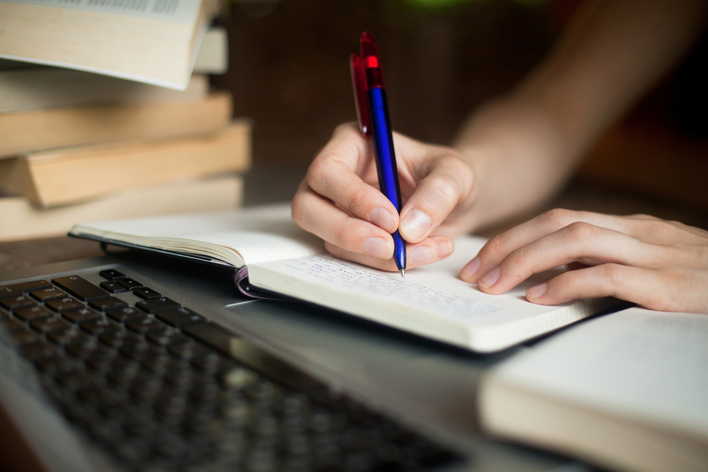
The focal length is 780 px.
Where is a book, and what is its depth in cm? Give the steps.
Pixel: (350, 281)
Opposite edges: (78, 226), (588, 315)
Size in the image = √((588 − 78)² + (315 − 226)²) = 518 px
Physical size ≈ 24.2 cm
Depth = focal length × physical size / size in the image = 780 × 24.2 / 518 = 36.4 cm
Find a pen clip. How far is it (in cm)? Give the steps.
Pixel: (360, 93)
Opposite edges: (354, 53), (367, 136)
Size in the image = √((367 − 354)² + (136 − 53)²) = 84 px
Physical size ≈ 4.9 cm
Depth = focal length × physical size / size in the image = 780 × 4.9 / 84 = 45.5 cm
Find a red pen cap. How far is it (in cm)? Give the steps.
Pixel: (365, 78)
Opposite edges: (363, 133), (367, 32)
Size in the image = √((367 − 363)² + (133 − 32)²) = 101 px
Physical size ≈ 5.8 cm
Depth = focal length × physical size / size in the image = 780 × 5.8 / 101 = 44.8 cm
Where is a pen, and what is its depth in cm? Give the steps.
Pixel: (379, 129)
Opposite edges: (362, 34), (404, 274)
Size in the image = √((404 − 362)² + (274 − 34)²) = 244 px
Physical size ≈ 13.4 cm
Depth = focal length × physical size / size in the image = 780 × 13.4 / 244 = 42.8 cm
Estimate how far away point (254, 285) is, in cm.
36.7
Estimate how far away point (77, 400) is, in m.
0.272
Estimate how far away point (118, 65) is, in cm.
45.4
